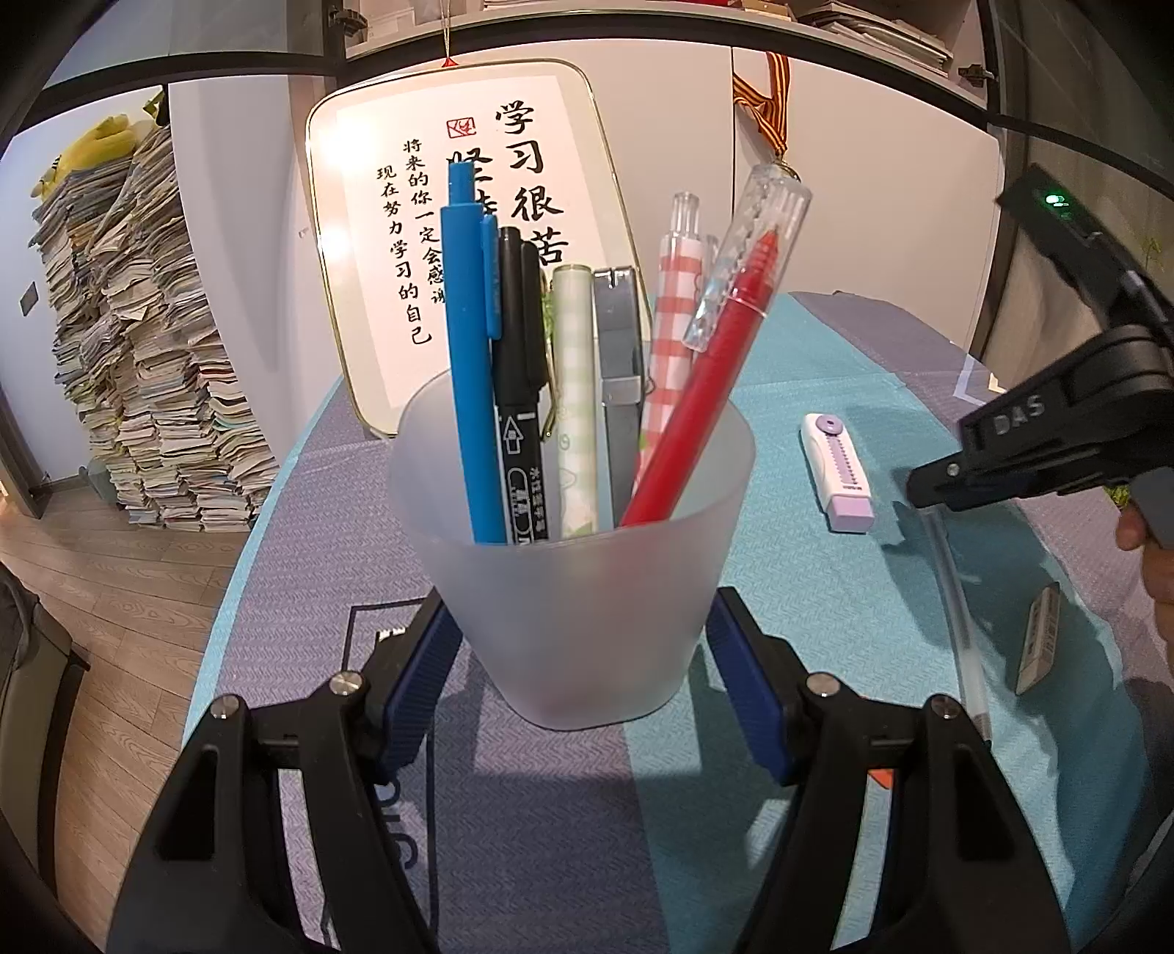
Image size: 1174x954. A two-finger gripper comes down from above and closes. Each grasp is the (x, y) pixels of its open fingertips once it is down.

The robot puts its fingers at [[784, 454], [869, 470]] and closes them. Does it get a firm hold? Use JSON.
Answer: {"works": true}

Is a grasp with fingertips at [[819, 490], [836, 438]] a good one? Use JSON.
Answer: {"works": false, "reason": "too_narrow"}

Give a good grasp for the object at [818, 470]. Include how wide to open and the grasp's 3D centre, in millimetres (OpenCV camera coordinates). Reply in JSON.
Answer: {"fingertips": [[792, 469], [870, 475]], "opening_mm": 45, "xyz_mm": [122, -4, 202]}

